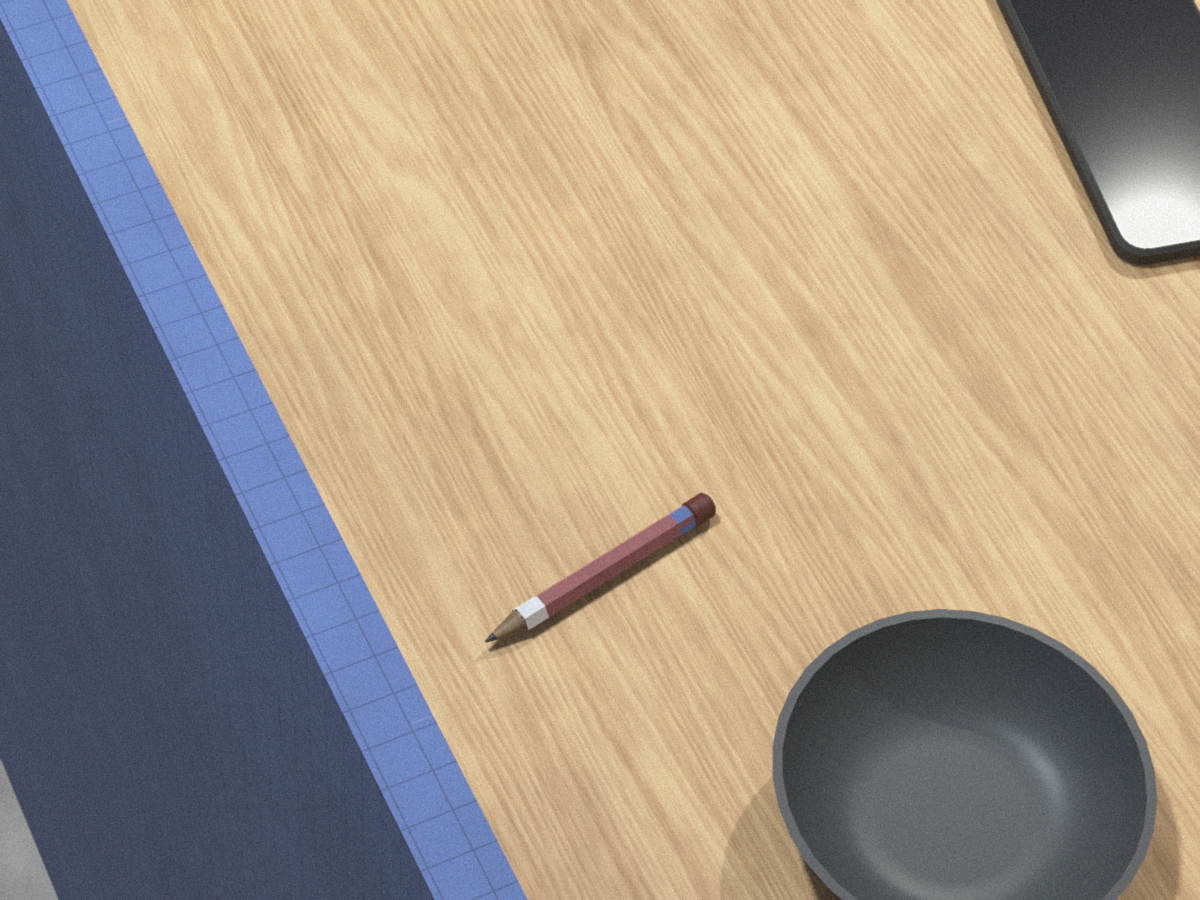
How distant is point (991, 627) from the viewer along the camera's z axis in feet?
2.77

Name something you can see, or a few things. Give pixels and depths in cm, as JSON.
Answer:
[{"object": "bowl", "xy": [962, 765], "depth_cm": 84.0}]

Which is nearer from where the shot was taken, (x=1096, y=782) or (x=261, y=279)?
(x=1096, y=782)

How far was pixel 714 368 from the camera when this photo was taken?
926mm

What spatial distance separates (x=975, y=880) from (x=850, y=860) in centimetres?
3.8

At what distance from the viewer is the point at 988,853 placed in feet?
2.70

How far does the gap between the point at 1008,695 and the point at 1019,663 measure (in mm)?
11

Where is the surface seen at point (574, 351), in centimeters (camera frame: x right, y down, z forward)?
(-0.8, -3.3, 92.7)

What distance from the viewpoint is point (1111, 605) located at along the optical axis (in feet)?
2.89

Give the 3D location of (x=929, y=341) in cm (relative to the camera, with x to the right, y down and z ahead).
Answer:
(11.1, -3.7, 93.9)

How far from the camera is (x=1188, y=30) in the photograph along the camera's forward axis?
3.344 ft

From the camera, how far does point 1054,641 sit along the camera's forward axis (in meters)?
0.84

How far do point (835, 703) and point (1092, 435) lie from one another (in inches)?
5.83

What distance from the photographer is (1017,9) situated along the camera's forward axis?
1.02m

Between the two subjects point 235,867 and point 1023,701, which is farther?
point 235,867

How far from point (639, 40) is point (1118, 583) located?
0.27 meters

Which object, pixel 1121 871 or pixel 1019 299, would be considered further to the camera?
pixel 1019 299

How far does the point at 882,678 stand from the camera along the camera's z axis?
0.84m
